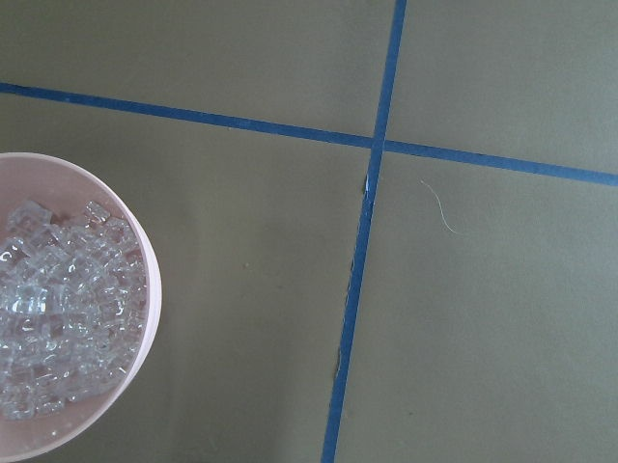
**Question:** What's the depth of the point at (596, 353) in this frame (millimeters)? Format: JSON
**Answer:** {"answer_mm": 366}

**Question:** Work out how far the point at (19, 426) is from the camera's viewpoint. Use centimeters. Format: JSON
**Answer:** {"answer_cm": 32.6}

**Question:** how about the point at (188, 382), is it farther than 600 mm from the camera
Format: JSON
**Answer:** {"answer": false}

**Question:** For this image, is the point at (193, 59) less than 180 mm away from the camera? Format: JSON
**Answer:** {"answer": false}

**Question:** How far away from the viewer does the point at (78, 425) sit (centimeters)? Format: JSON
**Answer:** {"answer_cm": 28.7}

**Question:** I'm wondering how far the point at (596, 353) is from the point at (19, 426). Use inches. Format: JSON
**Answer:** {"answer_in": 17.8}

